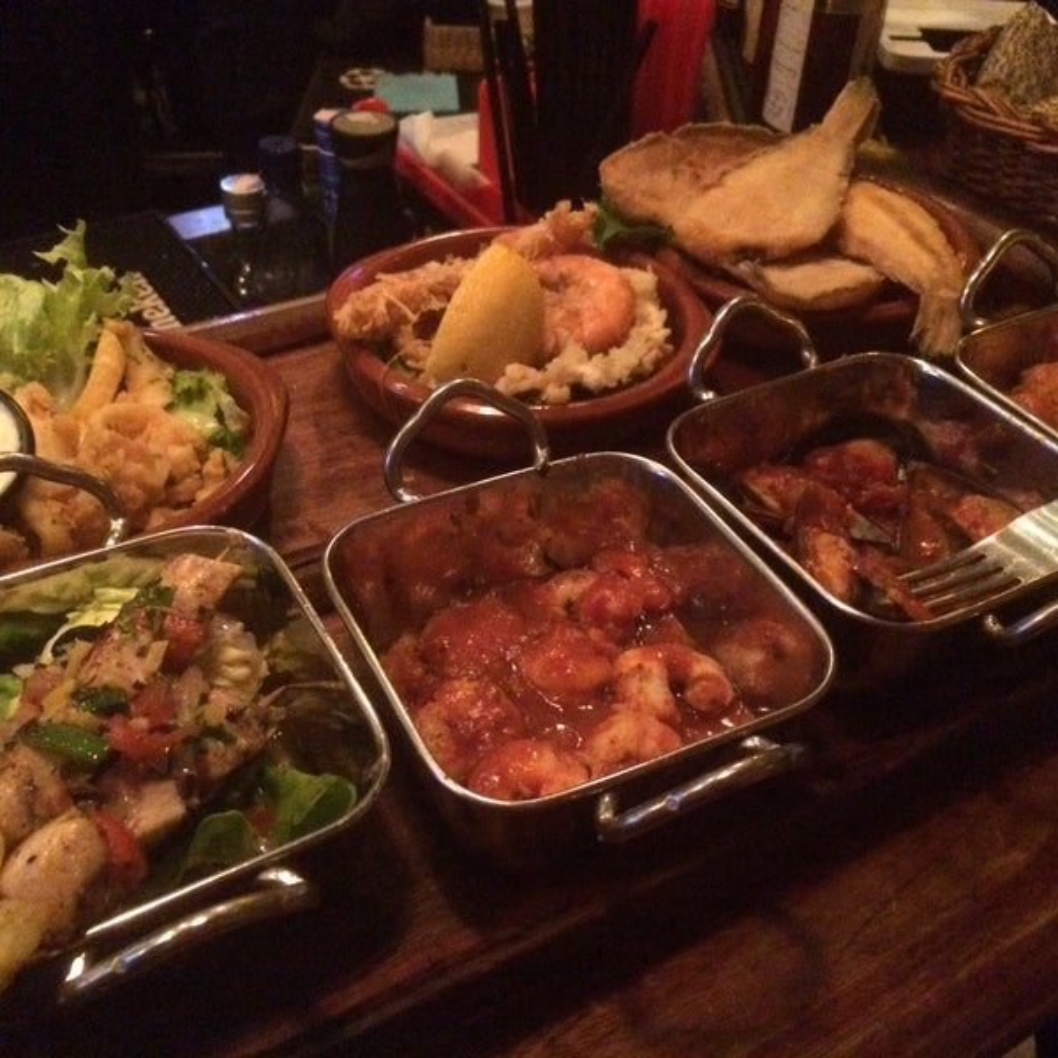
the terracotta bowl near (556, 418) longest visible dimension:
0.137 meters.
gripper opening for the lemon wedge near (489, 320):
0.041 meters.
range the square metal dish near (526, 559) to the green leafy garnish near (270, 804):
0.138 meters.
